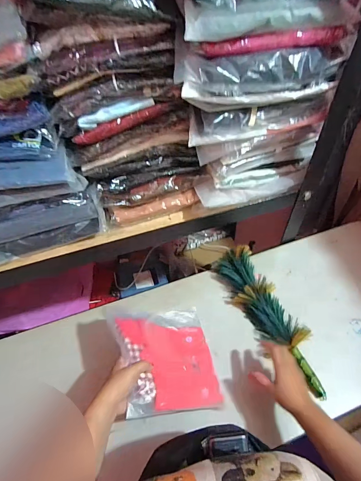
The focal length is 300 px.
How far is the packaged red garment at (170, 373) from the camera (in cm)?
63.8
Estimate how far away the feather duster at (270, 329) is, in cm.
75.2
